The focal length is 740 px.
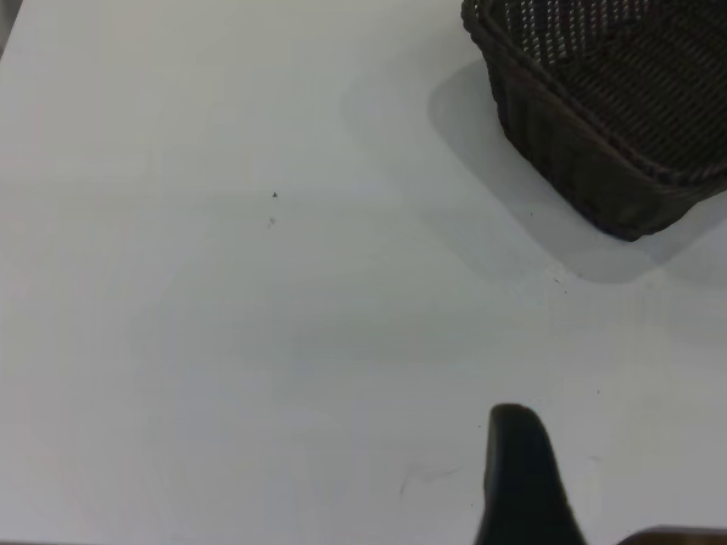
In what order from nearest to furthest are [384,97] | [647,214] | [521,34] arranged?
[647,214] < [521,34] < [384,97]

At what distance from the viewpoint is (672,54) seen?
0.550 m

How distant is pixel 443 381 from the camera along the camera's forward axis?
1.466 ft

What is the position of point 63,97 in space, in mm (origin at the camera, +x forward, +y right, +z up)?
(547, -214, 125)

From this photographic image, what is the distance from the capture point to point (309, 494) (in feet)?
1.362

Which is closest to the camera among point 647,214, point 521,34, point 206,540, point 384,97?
point 206,540

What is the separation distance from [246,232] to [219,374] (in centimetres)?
9.9

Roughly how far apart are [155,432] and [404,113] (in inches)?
11.00

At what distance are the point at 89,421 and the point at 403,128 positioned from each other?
0.936ft

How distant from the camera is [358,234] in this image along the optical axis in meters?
0.496

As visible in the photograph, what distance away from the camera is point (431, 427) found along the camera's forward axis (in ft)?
1.421

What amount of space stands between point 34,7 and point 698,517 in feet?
1.906

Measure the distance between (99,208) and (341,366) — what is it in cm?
19.7

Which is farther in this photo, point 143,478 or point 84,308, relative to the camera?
point 84,308

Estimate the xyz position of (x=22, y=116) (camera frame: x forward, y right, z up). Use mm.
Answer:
(539, -240, 110)

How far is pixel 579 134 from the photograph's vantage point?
1.360 feet

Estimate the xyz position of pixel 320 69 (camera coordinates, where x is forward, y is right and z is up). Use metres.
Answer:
(0.562, -0.032, 0.151)

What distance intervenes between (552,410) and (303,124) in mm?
263

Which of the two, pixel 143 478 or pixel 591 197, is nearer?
pixel 143 478

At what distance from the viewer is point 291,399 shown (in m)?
0.441

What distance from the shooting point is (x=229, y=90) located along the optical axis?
55.1cm

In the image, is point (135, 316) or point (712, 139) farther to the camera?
point (712, 139)

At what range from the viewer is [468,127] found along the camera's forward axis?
1.767 feet
